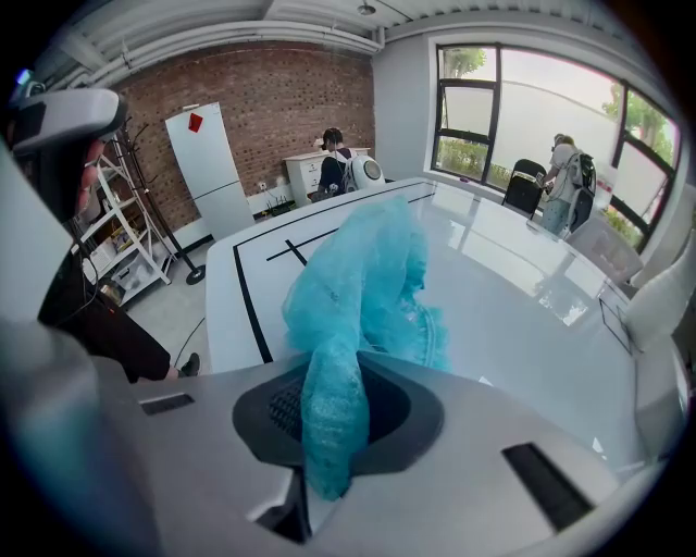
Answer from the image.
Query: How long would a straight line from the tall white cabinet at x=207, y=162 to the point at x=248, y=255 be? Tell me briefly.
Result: Best guess: 1.819 metres.
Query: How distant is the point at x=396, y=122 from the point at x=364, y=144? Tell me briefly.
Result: Looks like 0.707 metres.
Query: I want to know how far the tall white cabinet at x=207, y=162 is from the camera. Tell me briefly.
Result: About 1.139 metres from the camera.
